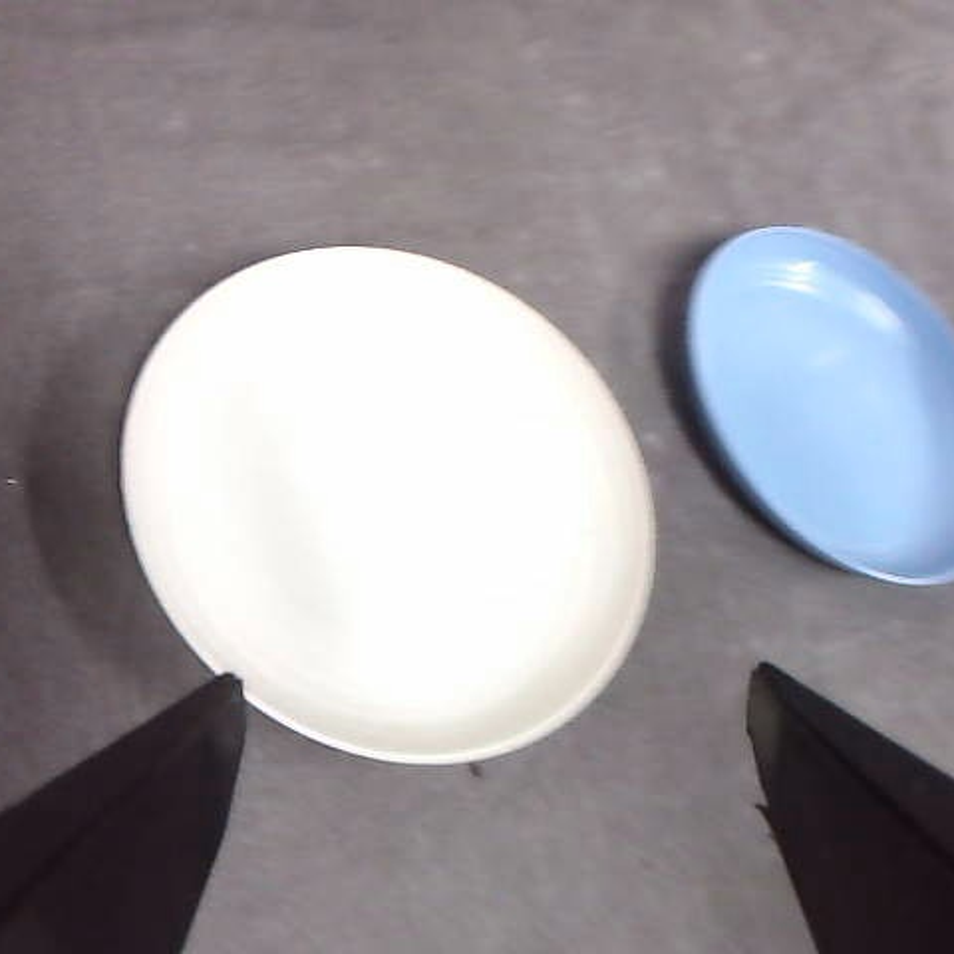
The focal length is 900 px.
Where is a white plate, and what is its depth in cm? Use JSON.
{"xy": [386, 495], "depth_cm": 34.9}
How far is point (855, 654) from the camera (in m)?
0.425
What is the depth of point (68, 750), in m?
0.277
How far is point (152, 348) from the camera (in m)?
0.339
